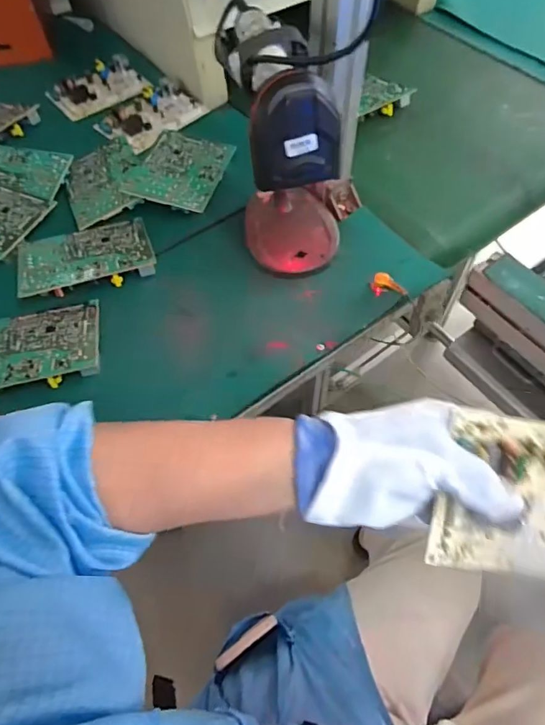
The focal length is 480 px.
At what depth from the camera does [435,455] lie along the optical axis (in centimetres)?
26.5

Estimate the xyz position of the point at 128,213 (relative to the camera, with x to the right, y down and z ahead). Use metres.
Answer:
(-0.174, -0.182, 0.571)

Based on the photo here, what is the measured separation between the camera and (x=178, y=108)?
0.68 metres

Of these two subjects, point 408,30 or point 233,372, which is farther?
point 408,30

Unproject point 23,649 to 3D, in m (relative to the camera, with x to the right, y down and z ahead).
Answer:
(-0.103, 0.118, 0.209)

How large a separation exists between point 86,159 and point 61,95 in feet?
0.59

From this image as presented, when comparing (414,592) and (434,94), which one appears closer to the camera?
(414,592)

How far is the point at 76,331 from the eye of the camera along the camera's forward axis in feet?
1.56

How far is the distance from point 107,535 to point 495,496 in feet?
0.74

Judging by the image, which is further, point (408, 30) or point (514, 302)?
point (408, 30)

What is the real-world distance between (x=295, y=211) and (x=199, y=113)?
0.26 meters

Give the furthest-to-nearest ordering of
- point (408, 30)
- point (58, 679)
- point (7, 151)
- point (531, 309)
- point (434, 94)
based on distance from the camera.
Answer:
point (408, 30) > point (434, 94) > point (7, 151) > point (531, 309) > point (58, 679)

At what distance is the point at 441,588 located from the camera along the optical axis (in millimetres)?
615

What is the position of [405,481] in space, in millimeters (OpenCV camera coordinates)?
(75, 66, 270)

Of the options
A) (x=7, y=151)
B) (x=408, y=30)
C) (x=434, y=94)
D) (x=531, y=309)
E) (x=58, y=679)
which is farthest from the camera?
(x=408, y=30)

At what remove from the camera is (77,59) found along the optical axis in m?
0.83

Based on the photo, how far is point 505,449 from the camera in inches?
11.53

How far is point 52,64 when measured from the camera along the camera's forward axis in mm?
811

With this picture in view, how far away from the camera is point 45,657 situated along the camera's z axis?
0.21 meters

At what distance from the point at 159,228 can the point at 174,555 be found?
2.974ft

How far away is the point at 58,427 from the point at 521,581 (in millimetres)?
1310

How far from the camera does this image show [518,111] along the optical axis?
658mm

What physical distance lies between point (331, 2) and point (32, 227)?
39.8cm
